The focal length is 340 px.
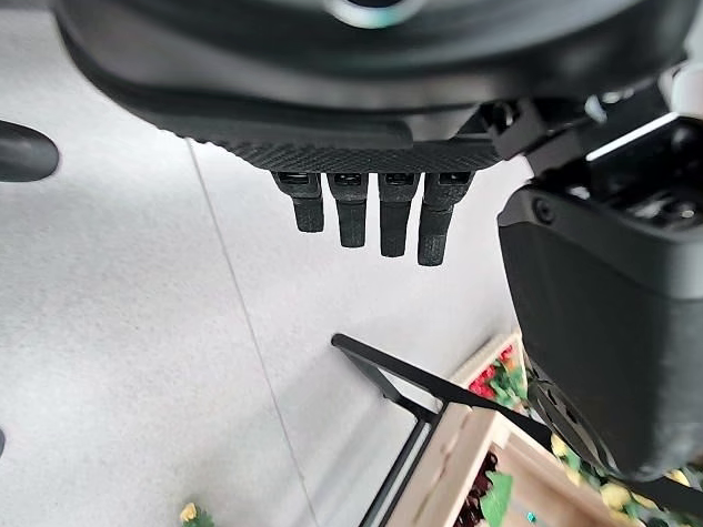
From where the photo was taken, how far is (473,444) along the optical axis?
43.0 centimetres

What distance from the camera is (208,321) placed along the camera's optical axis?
22.36 inches

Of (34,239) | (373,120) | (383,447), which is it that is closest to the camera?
(373,120)

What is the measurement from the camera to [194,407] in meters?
0.565

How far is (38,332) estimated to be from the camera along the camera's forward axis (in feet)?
1.446

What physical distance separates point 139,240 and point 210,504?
472 millimetres

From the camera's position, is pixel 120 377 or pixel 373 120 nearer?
pixel 373 120

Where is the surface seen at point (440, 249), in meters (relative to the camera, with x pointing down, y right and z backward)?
(-0.007, 0.046, -0.171)

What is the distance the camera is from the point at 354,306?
2.551ft

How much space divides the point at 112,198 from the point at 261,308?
0.279m

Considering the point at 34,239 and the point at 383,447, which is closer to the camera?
the point at 34,239

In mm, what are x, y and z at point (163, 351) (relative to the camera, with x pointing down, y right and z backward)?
(136, -290, -531)

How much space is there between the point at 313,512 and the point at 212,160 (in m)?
0.771

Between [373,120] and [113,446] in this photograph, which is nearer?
[373,120]

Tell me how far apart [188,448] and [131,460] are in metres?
0.079

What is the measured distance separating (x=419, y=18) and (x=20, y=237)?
21.97 inches

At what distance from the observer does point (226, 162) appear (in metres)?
0.560

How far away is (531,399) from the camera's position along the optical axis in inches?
3.86

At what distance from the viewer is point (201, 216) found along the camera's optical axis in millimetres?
544

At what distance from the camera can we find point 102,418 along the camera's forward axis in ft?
1.603

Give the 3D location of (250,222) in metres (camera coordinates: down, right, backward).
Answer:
(-0.071, -0.175, -0.596)

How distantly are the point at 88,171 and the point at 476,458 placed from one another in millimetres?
623

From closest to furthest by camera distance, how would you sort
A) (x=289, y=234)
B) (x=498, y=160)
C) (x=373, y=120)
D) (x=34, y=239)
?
(x=373, y=120), (x=498, y=160), (x=34, y=239), (x=289, y=234)
